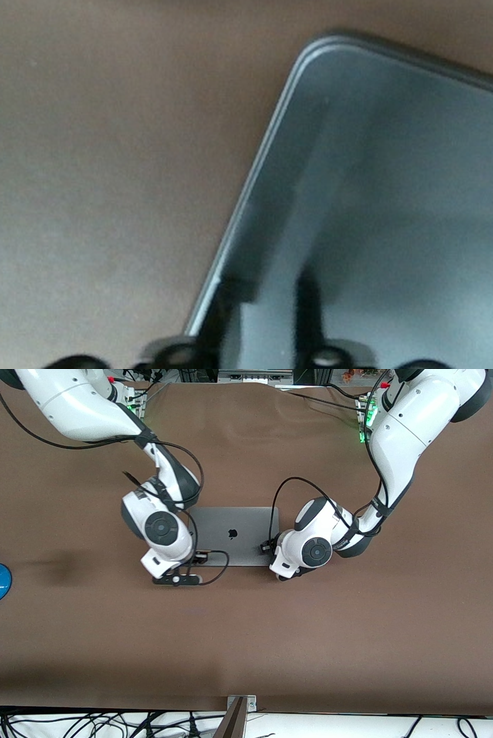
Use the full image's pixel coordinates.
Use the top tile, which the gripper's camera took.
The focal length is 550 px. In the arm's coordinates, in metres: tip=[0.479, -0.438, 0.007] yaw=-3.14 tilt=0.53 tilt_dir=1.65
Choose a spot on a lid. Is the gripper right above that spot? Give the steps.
Lid: at (483, 229)
Going straight down, the gripper lands at: (268, 294)
Gap right in the picture: about 0.064 m
Gap up in the picture: about 0.024 m
Picture right, in the arm's axes = (cos(yaw), sin(yaw)) = (cos(-3.14), sin(-3.14)) = (-1.000, -0.002)
Picture up, in the arm's axes = (-sin(yaw), cos(yaw)) = (0.002, -1.000)
Move = gap right * picture right + gap up * picture up = 0.064 * (-1.000, -0.002) + 0.024 * (0.002, -1.000) = (-0.064, -0.024) m
Target = tip + move = (0.479, -0.438) + (-0.064, -0.024) = (0.415, -0.462) m
Length of the move = sqrt((-0.064)^2 + (-0.024)^2) = 0.068 m
Lined up (within 0.02 m)? 0.068 >= 0.02, so no
